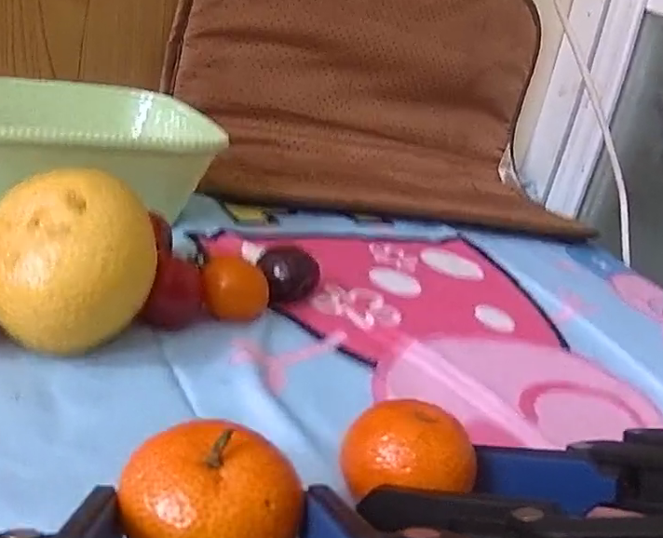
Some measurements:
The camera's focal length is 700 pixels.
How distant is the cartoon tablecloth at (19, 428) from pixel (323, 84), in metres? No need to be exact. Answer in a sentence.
The real-world distance between pixel (323, 84) and the cartoon tablecloth at (19, 428) is approximately 0.46 m.
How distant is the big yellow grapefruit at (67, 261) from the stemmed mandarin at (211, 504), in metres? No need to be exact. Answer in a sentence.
The real-world distance between the stemmed mandarin at (211, 504) and the big yellow grapefruit at (67, 261) is approximately 0.12 m.
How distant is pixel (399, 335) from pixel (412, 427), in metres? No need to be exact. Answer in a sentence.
The real-world distance between pixel (412, 427) and pixel (399, 335) is approximately 0.14 m.
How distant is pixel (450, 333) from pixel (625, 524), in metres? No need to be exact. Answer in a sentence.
The real-world distance between pixel (625, 524) and pixel (450, 333) is approximately 0.21 m.
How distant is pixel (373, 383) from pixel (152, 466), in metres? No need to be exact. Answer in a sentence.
The real-world distance between pixel (152, 466) and pixel (373, 383) is approximately 0.15 m.
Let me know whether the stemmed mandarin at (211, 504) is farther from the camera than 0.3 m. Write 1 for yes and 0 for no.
0
